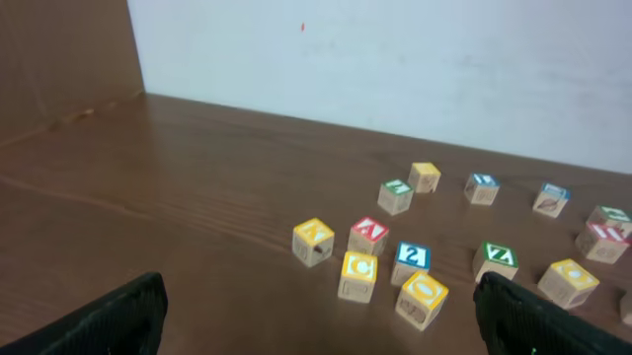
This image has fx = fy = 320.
The TCP reaches the block at 425,292 after a tool-frame translation of 8.8 centimeters to the right, 12.8 centimeters down and 12.4 centimeters forward.
The side-to-side move that centers the gripper on the wooden cube at 567,284 is 22.6 centimeters to the right.
The yellow-faced cube at 425,176 lies ahead of the gripper tips, along the gripper axis, by 31.6 centimeters.
The arm's lateral step to align the jaws with the yellow-faced cube at 425,176 is 14.3 centimeters to the right.
The fingertips would draw even with the wooden cube at 567,284 after a forward move of 14.5 centimeters.
